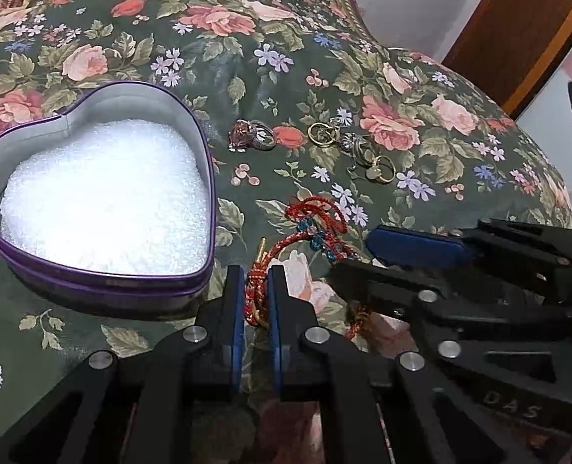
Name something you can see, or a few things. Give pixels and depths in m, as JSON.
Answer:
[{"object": "tin", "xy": [97, 196], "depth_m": 0.093}]

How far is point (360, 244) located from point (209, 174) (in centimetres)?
9.0

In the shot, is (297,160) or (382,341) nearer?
(382,341)

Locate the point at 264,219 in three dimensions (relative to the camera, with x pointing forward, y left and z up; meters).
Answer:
(0.148, 0.011, 0.006)

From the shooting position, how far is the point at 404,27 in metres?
1.635

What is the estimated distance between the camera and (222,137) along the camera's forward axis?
170 mm

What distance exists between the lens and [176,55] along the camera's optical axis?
0.170 meters

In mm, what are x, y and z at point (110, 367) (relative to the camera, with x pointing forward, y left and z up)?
(62, 43, -36)

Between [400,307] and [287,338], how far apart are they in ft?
0.166

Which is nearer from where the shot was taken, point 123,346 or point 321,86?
point 123,346

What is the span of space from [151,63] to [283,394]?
0.653ft

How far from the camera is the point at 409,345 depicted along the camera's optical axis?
0.453 ft

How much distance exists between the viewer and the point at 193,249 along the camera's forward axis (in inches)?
3.70

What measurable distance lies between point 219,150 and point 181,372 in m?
0.126

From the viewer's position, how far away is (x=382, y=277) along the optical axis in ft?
0.400

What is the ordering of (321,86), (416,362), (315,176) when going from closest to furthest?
(416,362)
(315,176)
(321,86)

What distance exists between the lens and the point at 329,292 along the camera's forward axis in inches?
5.49

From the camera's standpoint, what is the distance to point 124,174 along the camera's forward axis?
0.103 m
